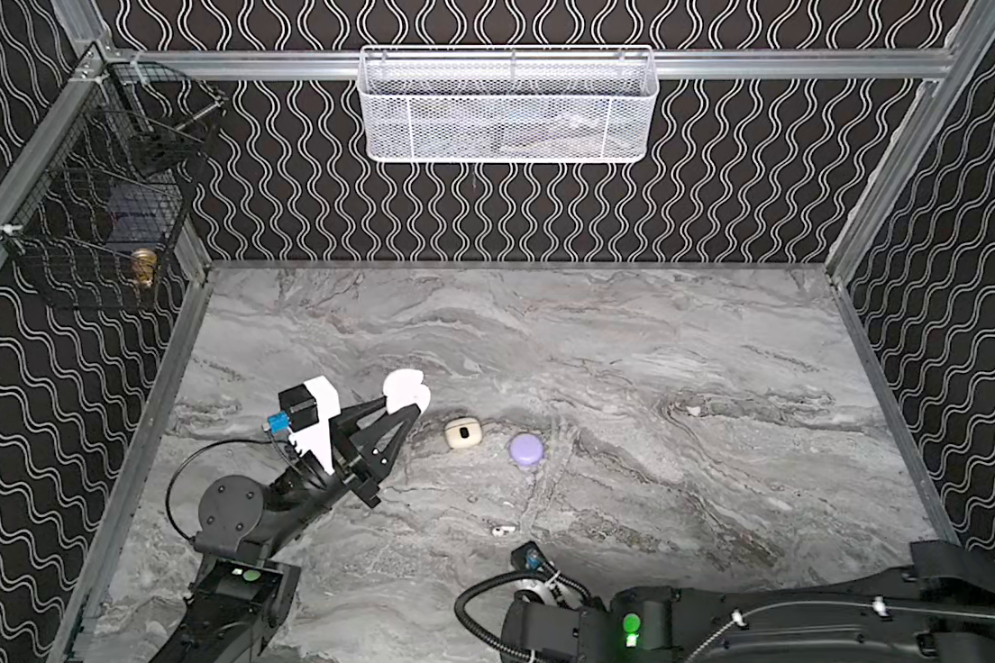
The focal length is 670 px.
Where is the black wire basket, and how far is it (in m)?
(93, 216), 0.952 m
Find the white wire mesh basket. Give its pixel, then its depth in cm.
(419, 105), 103.9 cm
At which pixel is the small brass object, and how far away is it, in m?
(143, 258), 0.831 m
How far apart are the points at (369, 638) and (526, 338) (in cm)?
52.0
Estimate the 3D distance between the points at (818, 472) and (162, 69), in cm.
109.2
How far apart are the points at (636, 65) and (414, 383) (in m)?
0.563
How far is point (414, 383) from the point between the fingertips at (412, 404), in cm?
2.3
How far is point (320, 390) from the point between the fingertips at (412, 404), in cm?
11.8
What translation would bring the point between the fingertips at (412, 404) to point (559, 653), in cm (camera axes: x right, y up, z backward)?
14.0, -20.1, 12.5
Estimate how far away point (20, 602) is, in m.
0.818
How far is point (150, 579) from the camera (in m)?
0.880
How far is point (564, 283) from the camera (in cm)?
120.2
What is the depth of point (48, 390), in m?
0.846
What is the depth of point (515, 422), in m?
1.029
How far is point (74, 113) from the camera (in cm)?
84.7
